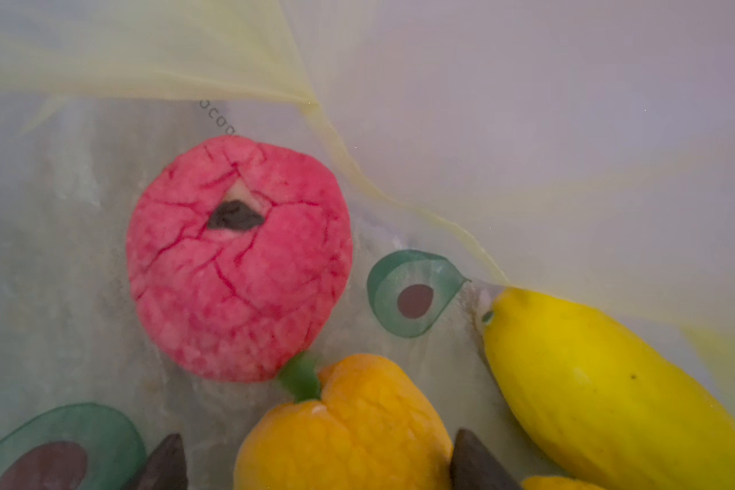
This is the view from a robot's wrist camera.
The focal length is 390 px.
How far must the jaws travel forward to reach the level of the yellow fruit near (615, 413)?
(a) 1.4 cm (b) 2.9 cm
b
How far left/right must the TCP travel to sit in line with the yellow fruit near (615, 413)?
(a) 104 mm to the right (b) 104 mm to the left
a
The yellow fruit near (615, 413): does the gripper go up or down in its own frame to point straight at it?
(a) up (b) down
b
